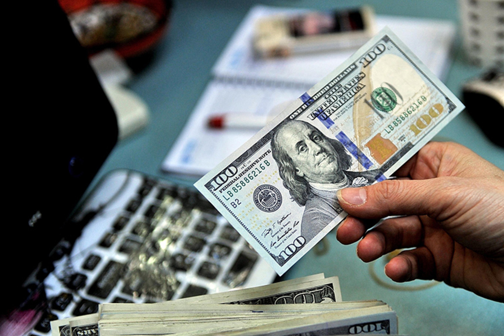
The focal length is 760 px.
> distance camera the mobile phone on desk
Estimated at 71.1 cm.
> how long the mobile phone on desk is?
Estimated 11.4 cm.
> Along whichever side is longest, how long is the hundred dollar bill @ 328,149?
My estimate is 17.3 cm.
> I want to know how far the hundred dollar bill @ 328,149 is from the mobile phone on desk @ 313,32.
My estimate is 22.1 cm.
